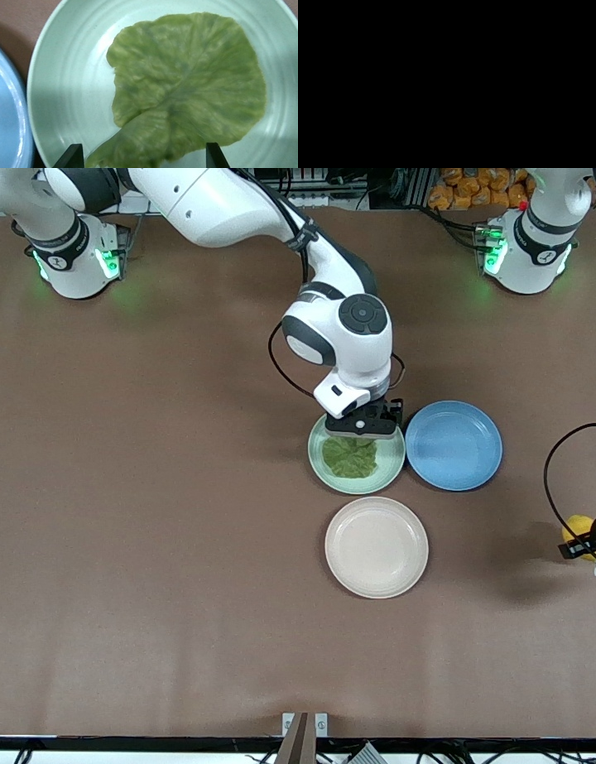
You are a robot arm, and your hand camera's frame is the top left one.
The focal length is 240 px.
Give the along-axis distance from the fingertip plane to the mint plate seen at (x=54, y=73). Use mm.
13 mm in the pointing direction.
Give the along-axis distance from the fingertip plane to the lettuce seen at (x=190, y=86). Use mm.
10 mm in the pointing direction.
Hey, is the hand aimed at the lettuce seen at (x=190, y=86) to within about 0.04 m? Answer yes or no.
No.
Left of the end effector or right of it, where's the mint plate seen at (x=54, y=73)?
Should be left.
